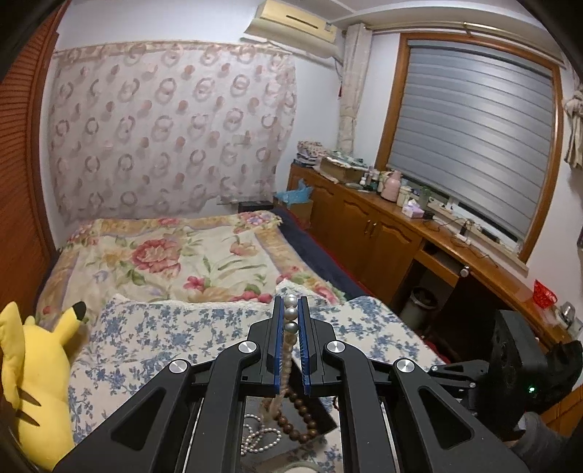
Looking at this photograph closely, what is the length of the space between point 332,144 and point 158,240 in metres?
2.05

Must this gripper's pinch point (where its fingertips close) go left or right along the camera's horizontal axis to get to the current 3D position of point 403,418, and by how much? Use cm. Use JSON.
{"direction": "right", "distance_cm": 3.4}

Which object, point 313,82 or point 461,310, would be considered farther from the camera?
point 313,82

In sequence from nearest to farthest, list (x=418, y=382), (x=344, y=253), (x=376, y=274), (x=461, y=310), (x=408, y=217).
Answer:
(x=418, y=382) < (x=461, y=310) < (x=408, y=217) < (x=376, y=274) < (x=344, y=253)

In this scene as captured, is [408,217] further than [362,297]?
Yes

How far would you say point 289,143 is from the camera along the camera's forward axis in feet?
6.84

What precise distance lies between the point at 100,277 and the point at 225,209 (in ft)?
5.00

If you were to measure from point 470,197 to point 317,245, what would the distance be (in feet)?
4.01

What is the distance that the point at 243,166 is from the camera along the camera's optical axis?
1950 mm

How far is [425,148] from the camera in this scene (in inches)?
57.48

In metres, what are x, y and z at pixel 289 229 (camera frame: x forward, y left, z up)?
(1.375, 0.014, 0.116)

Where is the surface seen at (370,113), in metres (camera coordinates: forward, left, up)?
(1.756, -0.745, 1.272)

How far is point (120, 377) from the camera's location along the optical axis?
230 millimetres

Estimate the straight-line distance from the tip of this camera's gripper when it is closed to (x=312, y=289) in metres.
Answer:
0.82

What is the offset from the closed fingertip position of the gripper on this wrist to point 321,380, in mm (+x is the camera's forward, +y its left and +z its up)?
(-64, -11, -11)

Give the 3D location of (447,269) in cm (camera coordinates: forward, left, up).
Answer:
(106.4, -89.9, -12.7)

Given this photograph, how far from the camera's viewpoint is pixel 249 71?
147.7cm

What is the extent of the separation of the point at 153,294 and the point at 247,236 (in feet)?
2.07

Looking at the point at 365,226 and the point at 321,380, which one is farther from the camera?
the point at 365,226

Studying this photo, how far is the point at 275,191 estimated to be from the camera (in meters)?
2.23

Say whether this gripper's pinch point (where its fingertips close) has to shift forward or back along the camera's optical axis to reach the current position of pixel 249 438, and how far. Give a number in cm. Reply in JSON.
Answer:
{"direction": "forward", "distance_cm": 7.8}

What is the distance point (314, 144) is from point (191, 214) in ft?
4.66

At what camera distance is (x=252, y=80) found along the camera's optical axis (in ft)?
5.06

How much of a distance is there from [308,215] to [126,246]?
4.881 feet

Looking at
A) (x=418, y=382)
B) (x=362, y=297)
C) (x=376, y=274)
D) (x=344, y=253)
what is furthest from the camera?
(x=344, y=253)

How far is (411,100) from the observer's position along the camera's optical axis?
1421 mm

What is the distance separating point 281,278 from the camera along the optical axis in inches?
38.40
